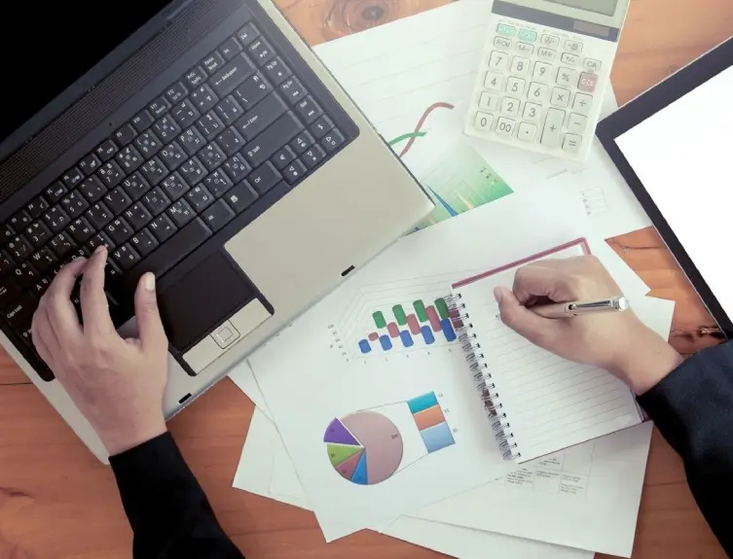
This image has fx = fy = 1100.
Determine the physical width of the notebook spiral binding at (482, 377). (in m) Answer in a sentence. The real width of the notebook spiral binding at (482, 377) is roughly 0.014 meters.
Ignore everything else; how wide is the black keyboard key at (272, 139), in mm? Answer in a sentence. The width of the black keyboard key at (272, 139) is 49 millimeters.
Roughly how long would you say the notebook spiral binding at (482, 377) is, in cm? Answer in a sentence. The maximum extent of the notebook spiral binding at (482, 377) is roughly 14.4 centimeters.
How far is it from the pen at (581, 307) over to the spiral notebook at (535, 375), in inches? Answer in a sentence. The Euclidean distance from the pen at (581, 307) to the spiral notebook at (535, 375) measures 4.2 inches.
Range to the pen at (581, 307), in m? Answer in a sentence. Seen from the camera, the pen at (581, 307) lies at a depth of 0.809 meters.
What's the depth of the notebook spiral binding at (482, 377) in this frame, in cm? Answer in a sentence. The notebook spiral binding at (482, 377) has a depth from the camera of 90.3 centimeters.
